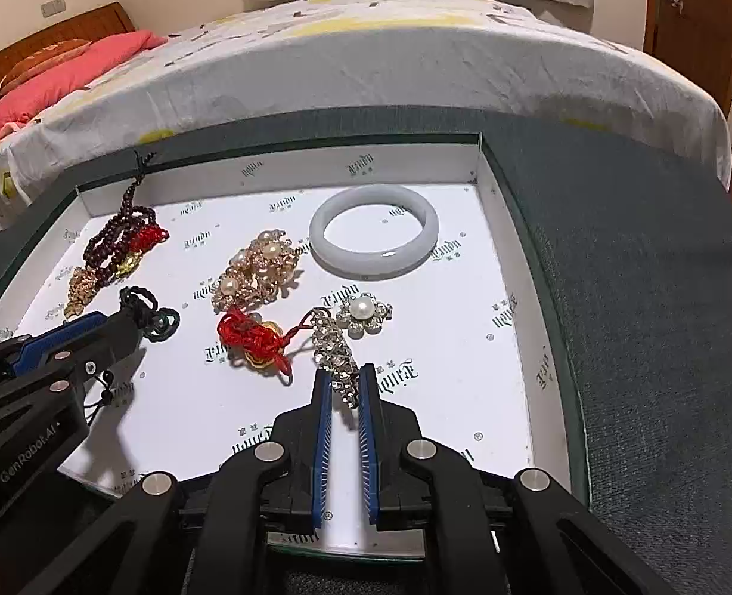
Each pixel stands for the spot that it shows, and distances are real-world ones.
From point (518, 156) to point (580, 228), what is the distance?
102mm

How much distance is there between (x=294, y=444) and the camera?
8.5cm

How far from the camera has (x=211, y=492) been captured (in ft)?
0.206

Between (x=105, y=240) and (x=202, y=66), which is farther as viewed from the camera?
(x=202, y=66)

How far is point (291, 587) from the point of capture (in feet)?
0.296

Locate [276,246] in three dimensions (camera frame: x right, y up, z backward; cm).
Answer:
(-4.4, 2.5, -17.8)

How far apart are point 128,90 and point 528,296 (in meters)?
0.592

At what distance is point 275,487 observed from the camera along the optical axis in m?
0.071

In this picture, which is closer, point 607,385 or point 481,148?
point 607,385

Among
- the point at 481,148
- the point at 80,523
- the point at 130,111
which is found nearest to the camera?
the point at 80,523

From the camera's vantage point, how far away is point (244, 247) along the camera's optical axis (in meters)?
0.199

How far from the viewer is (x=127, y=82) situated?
460mm

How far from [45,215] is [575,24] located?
2054 millimetres

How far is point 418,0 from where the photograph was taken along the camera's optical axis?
0.813 m

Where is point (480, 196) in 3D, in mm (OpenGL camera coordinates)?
(70, 60, -207)

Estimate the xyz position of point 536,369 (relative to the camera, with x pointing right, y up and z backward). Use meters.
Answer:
(0.063, -0.026, -0.123)

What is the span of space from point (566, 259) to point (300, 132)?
26.9 centimetres

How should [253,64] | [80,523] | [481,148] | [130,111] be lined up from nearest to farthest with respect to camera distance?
[80,523] < [481,148] < [253,64] < [130,111]

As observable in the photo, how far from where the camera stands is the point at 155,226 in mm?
210

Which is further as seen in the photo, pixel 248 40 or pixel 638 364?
pixel 248 40

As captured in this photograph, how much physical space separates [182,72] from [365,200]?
1.281 feet

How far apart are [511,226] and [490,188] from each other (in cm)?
3.9

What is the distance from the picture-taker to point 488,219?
0.631 feet
